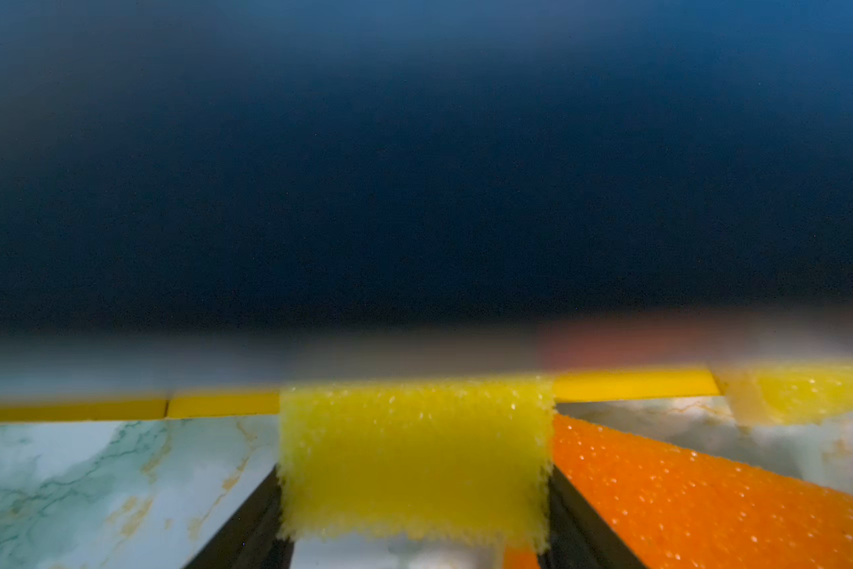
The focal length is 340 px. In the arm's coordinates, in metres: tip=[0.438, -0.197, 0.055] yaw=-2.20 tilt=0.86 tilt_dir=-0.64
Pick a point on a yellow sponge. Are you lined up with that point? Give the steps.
Yellow sponge: pixel (414, 447)
Going straight down, the gripper lands at: (408, 472)
Error right in the image ≈ 0.002 m
Error up in the image ≈ 0.008 m
Image right, in the arm's axes = (cos(yaw), sin(yaw)) = (cos(-2.20), sin(-2.20)) = (-0.589, -0.808)
Image up, in the arm's axes = (-sin(yaw), cos(yaw)) = (0.808, -0.589)
Move = error right × image right + error up × image up = 0.002 × (-0.589, -0.808) + 0.008 × (0.808, -0.589) = (0.005, -0.006) m
Target = tip + move = (0.438, -0.197) + (0.005, -0.006) = (0.443, -0.203) m
Length of the move = √(0.005² + (-0.006)²) = 0.008 m
Lined up (within 0.02 m)? 0.008 < 0.02, so yes
